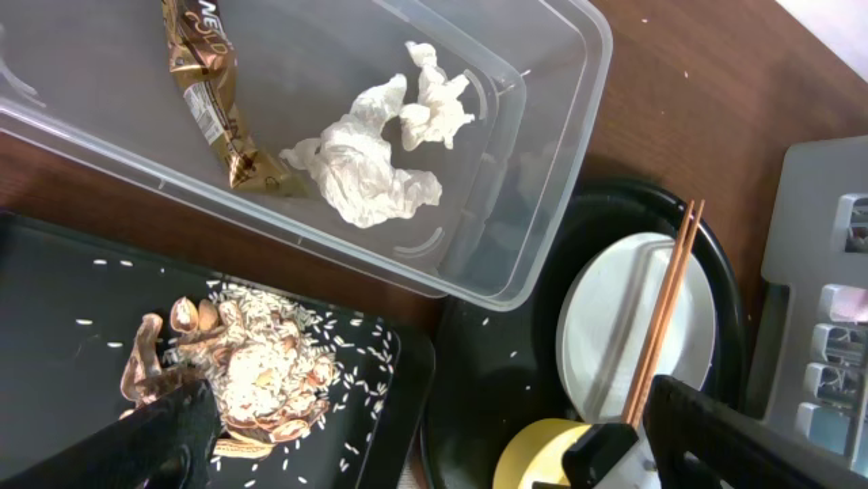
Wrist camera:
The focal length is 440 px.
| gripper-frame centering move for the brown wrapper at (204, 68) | 0.124 meters left, then 0.054 meters up. |
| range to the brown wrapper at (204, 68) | 0.235 meters. |
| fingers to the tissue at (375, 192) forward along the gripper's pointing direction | 0.182 meters. |
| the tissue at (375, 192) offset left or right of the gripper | 0.036 meters left. |
